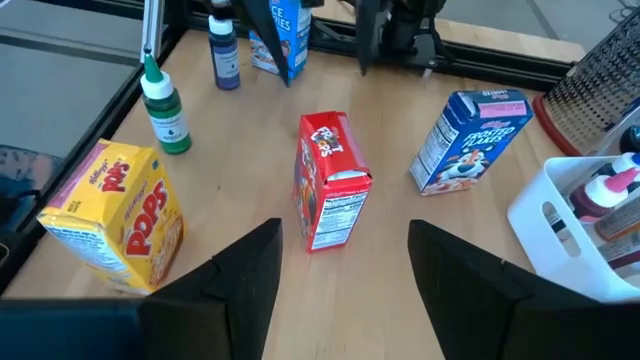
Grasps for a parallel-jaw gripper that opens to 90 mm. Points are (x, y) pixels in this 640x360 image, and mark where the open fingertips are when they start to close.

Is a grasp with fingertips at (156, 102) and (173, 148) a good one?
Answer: No

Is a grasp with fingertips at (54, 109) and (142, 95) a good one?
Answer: No

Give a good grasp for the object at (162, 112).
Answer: [[125, 84], [189, 84]]

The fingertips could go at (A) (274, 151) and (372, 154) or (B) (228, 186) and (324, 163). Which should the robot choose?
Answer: A

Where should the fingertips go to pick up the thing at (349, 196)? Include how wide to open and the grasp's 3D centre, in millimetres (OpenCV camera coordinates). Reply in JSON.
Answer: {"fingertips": [[284, 178], [371, 155]], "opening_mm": 80, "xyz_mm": [10, -10, 272]}

